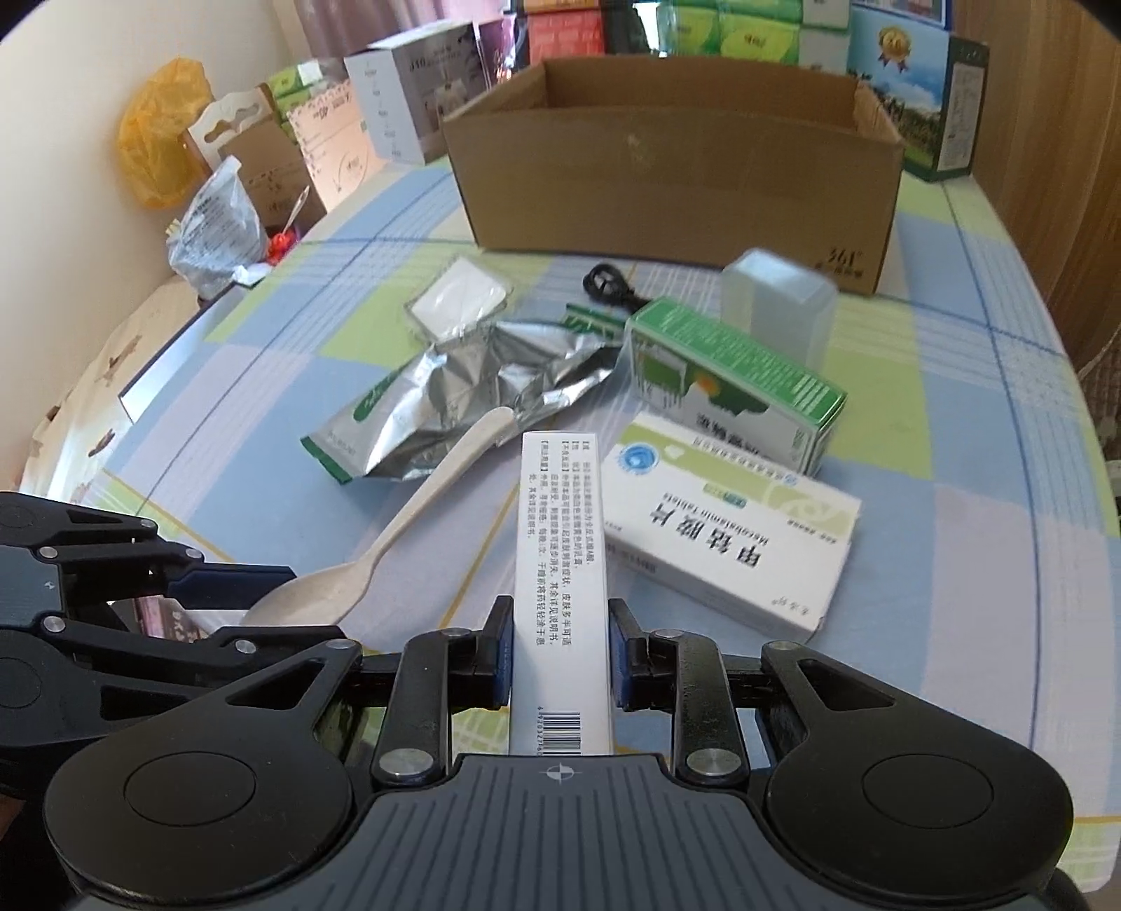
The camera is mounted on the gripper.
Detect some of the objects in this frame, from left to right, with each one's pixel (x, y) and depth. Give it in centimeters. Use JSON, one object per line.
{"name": "brown cardboard box", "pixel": [273, 172], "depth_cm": 100.3}
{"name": "green box", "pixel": [295, 78], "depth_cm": 100.9}
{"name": "silver foil packet", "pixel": [403, 427], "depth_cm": 25.0}
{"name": "white box", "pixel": [405, 84], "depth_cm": 48.8}
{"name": "white box", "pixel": [562, 701], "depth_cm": 11.5}
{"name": "green box", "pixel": [578, 318], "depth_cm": 33.1}
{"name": "green box", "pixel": [705, 374], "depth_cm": 24.2}
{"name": "brown cardboard box", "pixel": [708, 161], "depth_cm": 29.4}
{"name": "white box", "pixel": [757, 542], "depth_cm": 21.3}
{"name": "translucent plastic container", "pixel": [787, 307], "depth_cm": 22.2}

